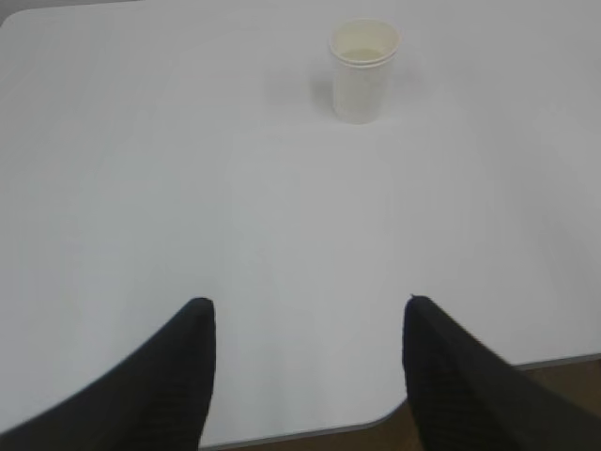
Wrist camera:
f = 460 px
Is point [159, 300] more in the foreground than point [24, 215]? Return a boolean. True
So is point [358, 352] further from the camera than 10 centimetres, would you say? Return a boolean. True
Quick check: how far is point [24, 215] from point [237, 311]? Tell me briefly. Best guess: 21.4 centimetres.
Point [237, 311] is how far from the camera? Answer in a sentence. I'd say 34.5 centimetres.
